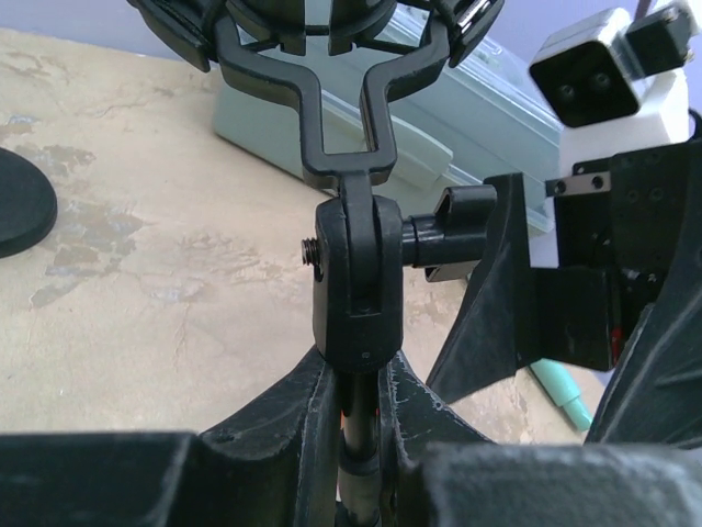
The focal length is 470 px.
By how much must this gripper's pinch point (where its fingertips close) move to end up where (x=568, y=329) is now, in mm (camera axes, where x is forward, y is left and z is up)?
(74, -102, -7)

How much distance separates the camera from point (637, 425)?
5.52 inches

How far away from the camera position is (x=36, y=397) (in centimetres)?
30.2

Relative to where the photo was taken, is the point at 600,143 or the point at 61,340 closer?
the point at 600,143

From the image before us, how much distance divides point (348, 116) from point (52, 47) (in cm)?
31.9

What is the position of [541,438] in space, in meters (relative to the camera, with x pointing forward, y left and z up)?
(0.489, -0.203, -0.187)

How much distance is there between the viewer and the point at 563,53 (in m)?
0.195

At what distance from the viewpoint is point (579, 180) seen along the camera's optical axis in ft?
0.706

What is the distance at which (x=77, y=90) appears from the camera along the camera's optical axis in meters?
0.493

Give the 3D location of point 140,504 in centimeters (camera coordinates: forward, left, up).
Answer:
(3.1, 1.3, -1.5)

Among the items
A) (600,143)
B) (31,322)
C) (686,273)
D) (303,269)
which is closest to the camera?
(686,273)

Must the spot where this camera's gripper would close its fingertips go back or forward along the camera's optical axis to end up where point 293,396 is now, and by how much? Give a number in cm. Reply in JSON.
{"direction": "back", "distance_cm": 5.6}

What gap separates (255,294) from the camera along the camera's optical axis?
17.01 inches

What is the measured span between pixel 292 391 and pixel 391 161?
0.162ft

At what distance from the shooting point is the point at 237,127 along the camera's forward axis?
532 mm

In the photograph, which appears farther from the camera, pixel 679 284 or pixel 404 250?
pixel 679 284

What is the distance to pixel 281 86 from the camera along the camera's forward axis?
0.326 ft

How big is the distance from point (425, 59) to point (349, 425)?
0.284ft

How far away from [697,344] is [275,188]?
456mm

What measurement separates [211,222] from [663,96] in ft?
1.256

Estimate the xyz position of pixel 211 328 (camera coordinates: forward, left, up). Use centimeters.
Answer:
(38.9, 11.2, -5.3)

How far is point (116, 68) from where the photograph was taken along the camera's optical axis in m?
0.545

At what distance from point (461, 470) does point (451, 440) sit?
0.045m

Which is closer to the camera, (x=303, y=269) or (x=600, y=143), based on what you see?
(x=600, y=143)

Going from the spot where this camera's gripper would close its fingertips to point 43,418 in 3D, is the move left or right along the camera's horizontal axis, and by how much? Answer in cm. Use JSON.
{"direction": "left", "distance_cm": 18.9}

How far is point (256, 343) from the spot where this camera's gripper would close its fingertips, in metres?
0.269

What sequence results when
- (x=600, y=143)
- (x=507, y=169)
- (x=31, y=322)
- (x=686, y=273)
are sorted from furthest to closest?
1. (x=507, y=169)
2. (x=31, y=322)
3. (x=600, y=143)
4. (x=686, y=273)
